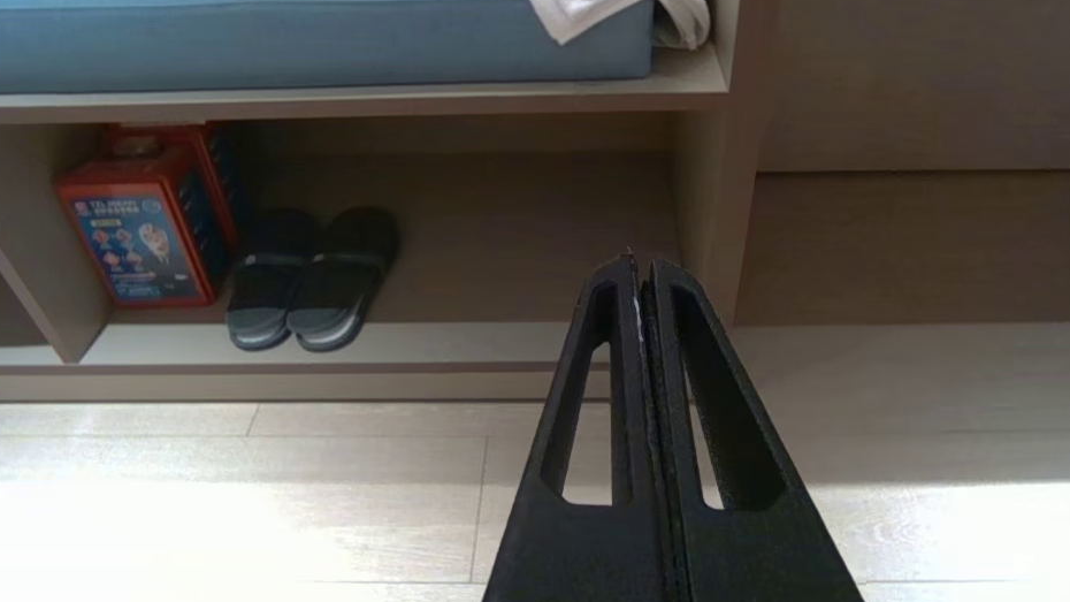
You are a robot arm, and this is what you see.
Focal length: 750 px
Estimate depth: the red box @ (135, 199).
Looks like 90.7 cm.
25 cm wide hole, the red box @ (135, 199) pass or not
(Y/N)
Y
Give the depth of the slipper @ (344, 277) relative to the camera.
Looks like 100.7 cm.
